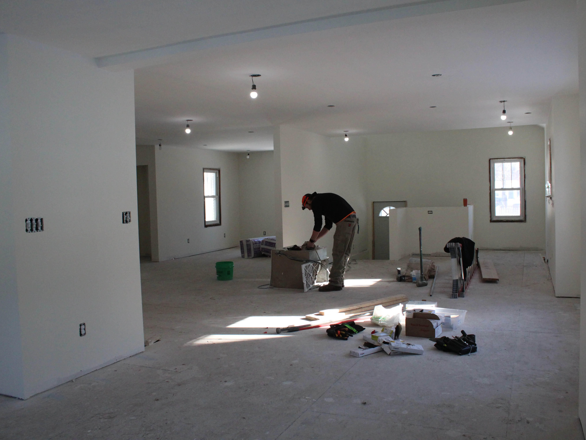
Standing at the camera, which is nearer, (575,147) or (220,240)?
(575,147)

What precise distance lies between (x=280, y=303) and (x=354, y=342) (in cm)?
186

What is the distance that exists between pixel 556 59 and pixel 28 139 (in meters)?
4.75

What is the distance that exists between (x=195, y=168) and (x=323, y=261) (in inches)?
238

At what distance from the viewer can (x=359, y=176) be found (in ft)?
42.4

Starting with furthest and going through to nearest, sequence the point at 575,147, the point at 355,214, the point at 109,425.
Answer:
the point at 355,214 → the point at 575,147 → the point at 109,425

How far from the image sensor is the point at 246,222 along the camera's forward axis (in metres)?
14.1

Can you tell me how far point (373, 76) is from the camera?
5.16 m

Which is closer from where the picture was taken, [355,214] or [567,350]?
[567,350]

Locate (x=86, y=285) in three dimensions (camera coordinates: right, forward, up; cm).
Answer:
(-166, 381, -53)

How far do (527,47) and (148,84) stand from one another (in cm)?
388

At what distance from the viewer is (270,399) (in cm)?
323

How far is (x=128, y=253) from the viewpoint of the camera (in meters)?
4.19

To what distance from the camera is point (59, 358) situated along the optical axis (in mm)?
3618

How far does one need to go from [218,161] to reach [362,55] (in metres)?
9.20

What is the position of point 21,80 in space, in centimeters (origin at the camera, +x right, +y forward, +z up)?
(-191, 335, 98)

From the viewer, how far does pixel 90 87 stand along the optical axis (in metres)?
3.86

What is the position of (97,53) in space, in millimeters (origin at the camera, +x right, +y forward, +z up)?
(-1557, 3782, 1321)

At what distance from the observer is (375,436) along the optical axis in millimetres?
2676

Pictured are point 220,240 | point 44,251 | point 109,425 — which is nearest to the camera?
point 109,425

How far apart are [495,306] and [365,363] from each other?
101 inches

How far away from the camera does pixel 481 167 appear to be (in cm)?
1226

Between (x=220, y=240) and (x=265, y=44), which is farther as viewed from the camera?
(x=220, y=240)
